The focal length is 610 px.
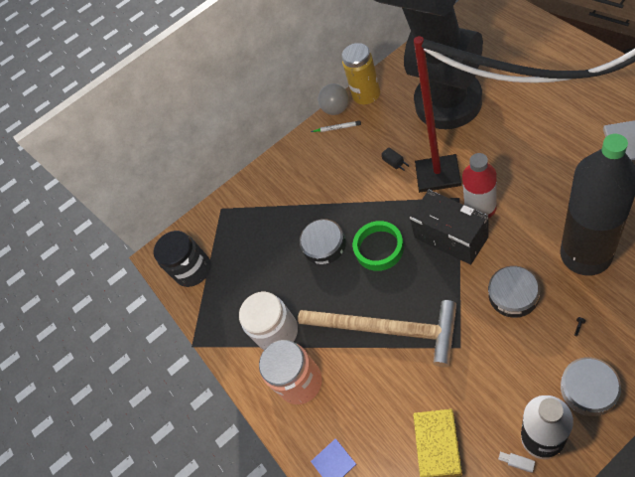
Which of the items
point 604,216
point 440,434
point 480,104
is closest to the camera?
point 604,216

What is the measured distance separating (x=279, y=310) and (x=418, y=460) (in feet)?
1.066

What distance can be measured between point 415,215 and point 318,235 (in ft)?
0.631

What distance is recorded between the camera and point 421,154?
123.3 centimetres

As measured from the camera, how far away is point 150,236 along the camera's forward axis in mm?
1572

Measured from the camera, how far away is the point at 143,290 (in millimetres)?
2407

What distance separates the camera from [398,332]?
3.405 ft

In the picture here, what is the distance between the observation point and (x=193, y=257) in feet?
3.792

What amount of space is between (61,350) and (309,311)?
1611mm

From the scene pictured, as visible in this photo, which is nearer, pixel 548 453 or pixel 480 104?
pixel 548 453

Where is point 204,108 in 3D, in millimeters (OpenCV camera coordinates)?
(-258, -298, 1424)

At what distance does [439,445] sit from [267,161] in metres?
0.694

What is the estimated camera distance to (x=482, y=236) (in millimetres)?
1065

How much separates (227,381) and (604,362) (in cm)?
63.1

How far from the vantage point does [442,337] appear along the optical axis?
1.007 m

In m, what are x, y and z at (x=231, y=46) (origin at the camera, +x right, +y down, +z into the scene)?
(-0.189, -0.423, 1.361)

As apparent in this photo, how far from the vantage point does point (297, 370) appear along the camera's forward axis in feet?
3.124

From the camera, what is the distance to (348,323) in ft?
3.494

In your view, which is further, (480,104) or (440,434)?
(480,104)

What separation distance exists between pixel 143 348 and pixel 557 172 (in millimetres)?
1668

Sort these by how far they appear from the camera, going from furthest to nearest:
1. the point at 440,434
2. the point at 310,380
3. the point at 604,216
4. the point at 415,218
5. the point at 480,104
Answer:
1. the point at 480,104
2. the point at 415,218
3. the point at 310,380
4. the point at 440,434
5. the point at 604,216

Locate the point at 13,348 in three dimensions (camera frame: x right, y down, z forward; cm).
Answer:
(-116.7, 42.2, 242.8)
